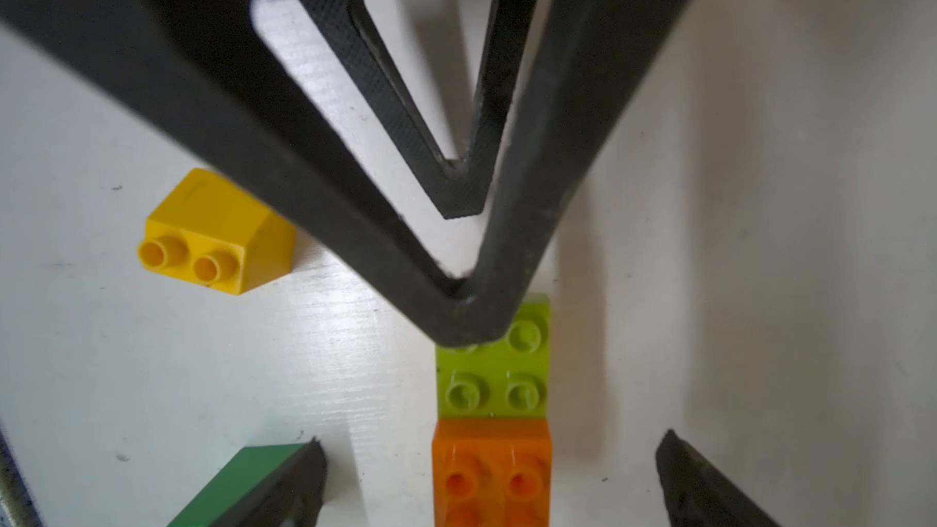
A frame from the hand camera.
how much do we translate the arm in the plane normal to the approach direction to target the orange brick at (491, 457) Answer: right: 0.1 cm, then up: 0.7 cm
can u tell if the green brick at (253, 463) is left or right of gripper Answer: left
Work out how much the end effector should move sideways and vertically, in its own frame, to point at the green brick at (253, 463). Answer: left: 9.8 cm, then down: 4.6 cm
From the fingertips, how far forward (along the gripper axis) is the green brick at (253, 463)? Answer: 3.4 cm
